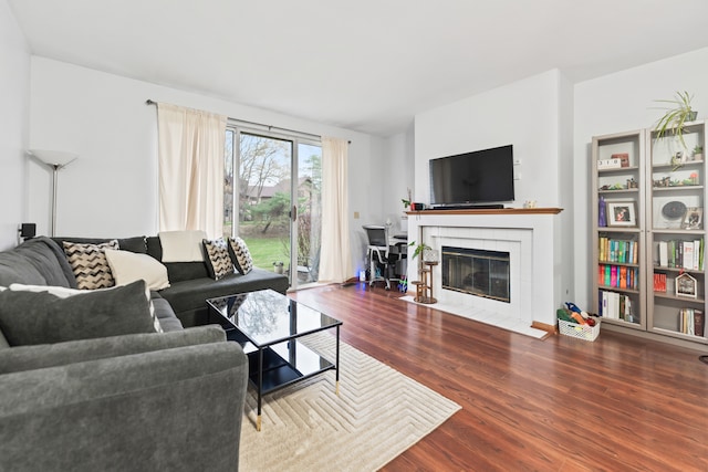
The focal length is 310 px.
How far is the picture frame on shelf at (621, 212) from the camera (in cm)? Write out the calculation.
Endpoints: (606, 214), (635, 214)
True size ≈ 28.0 cm
Size in the image = 635 − 606 = 29 px
Distance = focal length × true size ÷ size in the image = 310 × 28.0 ÷ 29 = 299.3 cm
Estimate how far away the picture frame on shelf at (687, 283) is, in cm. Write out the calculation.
Endpoints: (686, 272), (686, 297)
True size ≈ 21.6 cm
Size in the image = 297 − 272 = 25 px
Distance = focal length × true size ÷ size in the image = 310 × 21.6 ÷ 25 = 267.8 cm
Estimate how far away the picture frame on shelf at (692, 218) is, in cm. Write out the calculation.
Endpoints: (692, 207), (692, 229)
True size ≈ 19.6 cm
Size in the image = 229 − 207 = 22 px
Distance = focal length × true size ÷ size in the image = 310 × 19.6 ÷ 22 = 276.2 cm
